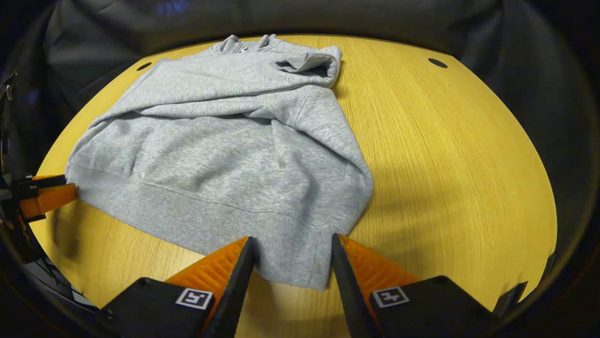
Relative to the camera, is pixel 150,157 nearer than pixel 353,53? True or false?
True
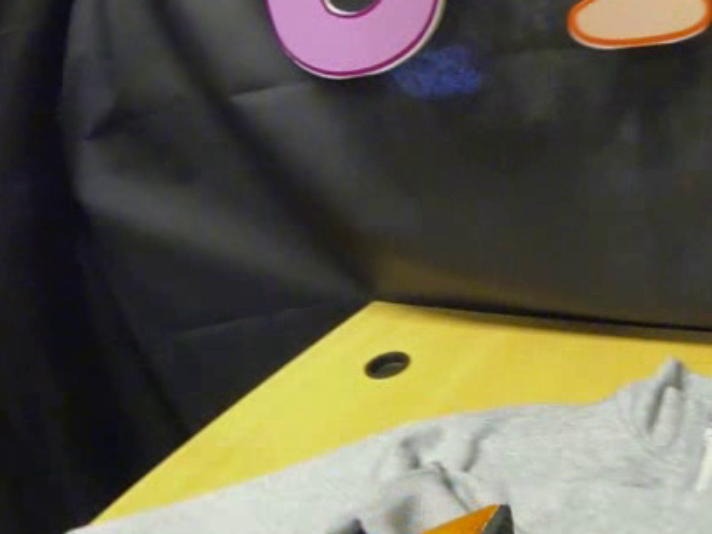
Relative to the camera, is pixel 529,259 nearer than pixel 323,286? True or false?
True
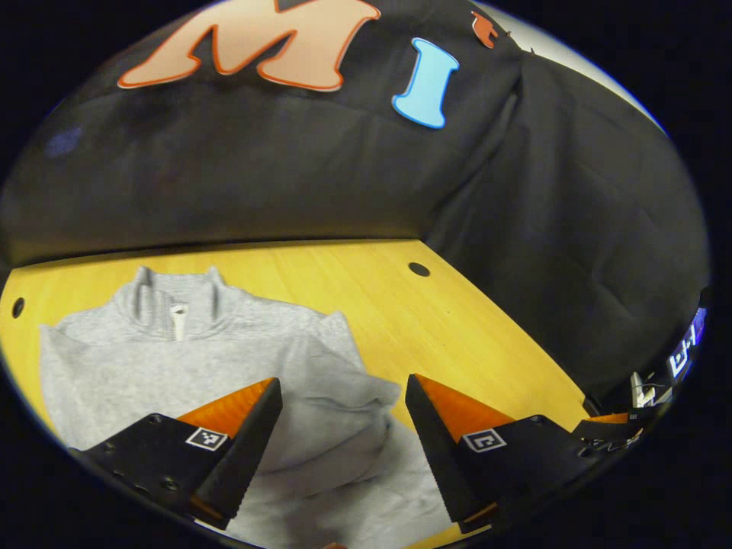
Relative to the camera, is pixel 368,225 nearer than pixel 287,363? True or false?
False
